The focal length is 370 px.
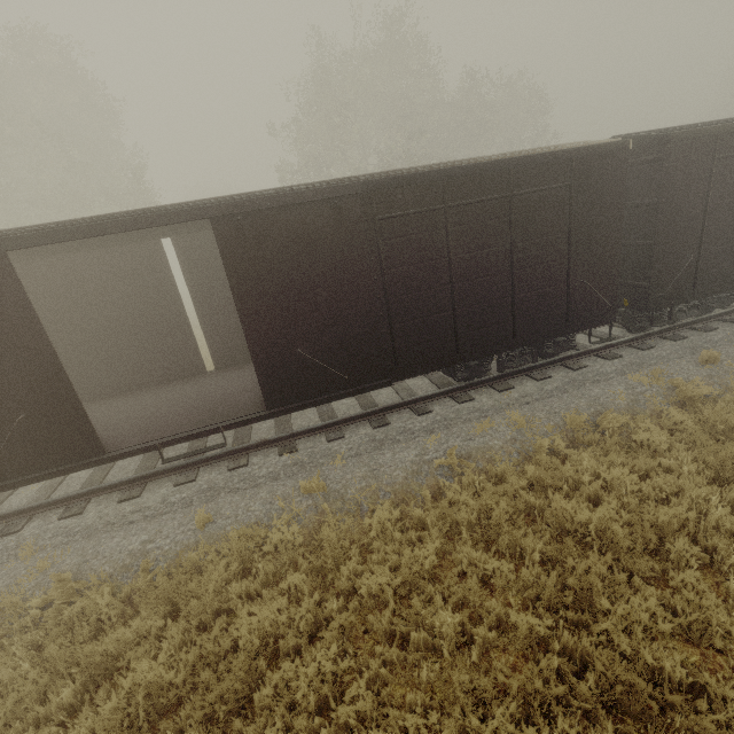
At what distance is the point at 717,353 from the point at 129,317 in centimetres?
1370

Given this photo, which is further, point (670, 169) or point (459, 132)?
point (459, 132)

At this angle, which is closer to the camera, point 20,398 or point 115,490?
point 20,398

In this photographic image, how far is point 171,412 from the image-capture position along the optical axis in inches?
297

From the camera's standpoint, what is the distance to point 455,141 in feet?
89.8

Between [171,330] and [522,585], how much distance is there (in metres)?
8.94

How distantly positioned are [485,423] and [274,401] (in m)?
4.27

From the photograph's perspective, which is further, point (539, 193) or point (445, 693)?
point (539, 193)

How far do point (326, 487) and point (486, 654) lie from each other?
10.7 ft

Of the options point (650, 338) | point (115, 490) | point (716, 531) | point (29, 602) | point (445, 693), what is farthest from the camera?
point (650, 338)

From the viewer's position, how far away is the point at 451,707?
3660 mm

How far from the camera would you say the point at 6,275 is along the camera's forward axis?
5.19m

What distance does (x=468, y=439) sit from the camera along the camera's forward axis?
7336mm

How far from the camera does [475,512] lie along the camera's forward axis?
18.8ft

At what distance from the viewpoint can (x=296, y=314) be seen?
253 inches

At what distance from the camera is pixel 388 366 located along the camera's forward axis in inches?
285

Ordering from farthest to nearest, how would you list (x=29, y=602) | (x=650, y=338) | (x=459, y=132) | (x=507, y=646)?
(x=459, y=132), (x=650, y=338), (x=29, y=602), (x=507, y=646)

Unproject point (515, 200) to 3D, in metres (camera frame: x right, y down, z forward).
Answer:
(2.78, -3.12, 6.87)

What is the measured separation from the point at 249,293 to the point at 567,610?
250 inches

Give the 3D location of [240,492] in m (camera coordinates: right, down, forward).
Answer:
(-2.42, 2.39, 7.00)

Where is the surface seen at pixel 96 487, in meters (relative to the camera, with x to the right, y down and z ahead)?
(-5.37, 2.40, 7.29)

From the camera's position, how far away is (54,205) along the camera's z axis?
2014 centimetres

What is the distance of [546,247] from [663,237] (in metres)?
3.01
